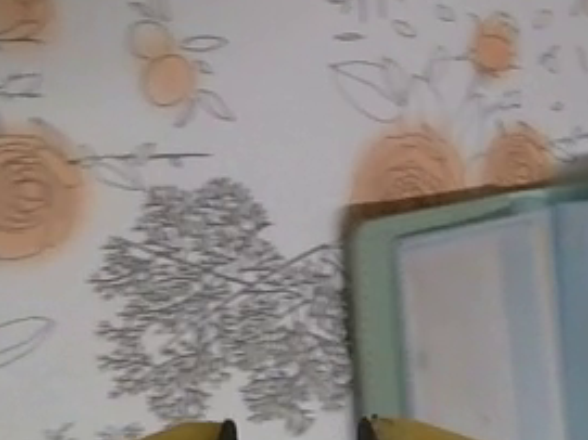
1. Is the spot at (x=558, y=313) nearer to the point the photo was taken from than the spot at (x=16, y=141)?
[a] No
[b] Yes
a
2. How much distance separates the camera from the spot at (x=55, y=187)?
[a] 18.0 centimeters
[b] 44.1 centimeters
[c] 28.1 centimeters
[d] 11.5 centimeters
a
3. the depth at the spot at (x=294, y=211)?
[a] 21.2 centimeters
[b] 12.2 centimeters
a
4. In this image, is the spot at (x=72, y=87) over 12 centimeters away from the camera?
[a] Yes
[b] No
a
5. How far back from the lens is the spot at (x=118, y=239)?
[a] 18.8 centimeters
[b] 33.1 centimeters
a
